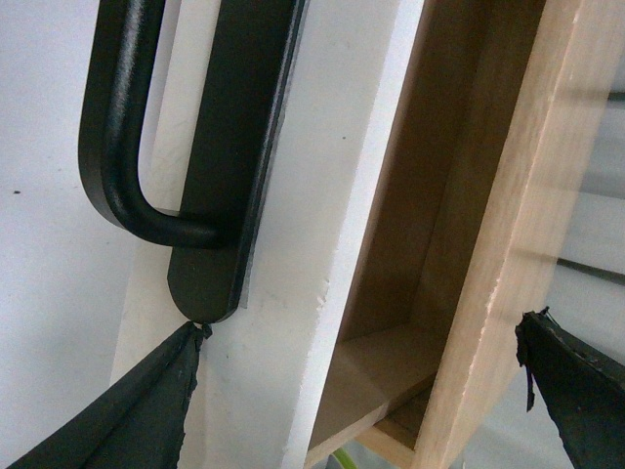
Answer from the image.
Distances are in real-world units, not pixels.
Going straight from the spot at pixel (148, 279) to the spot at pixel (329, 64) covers 3.0 inches.
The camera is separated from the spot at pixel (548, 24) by 5.3 inches.
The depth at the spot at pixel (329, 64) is 3.2 inches.
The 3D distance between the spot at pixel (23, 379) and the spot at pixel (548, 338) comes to 10.4 inches.
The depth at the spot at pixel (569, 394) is 3.3 inches.
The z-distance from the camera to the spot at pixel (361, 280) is 9.1 inches.
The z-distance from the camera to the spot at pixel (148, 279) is 4.4 inches.
